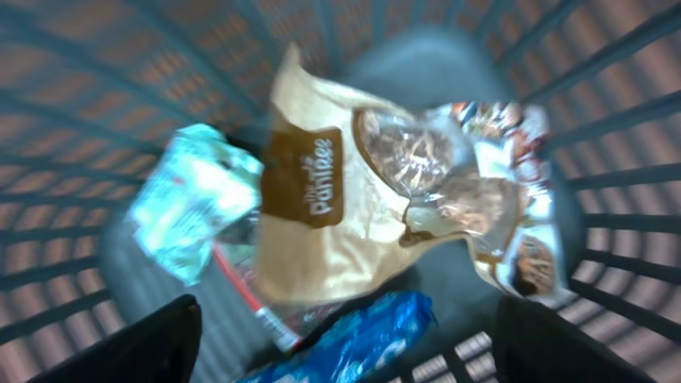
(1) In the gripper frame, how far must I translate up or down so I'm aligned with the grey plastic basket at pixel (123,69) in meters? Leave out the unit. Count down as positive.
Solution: -0.053
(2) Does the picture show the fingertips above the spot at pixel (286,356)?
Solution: yes
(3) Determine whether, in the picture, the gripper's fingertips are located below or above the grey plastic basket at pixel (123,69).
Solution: below
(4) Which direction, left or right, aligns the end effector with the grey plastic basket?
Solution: left
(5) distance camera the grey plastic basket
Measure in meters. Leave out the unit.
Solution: 0.164
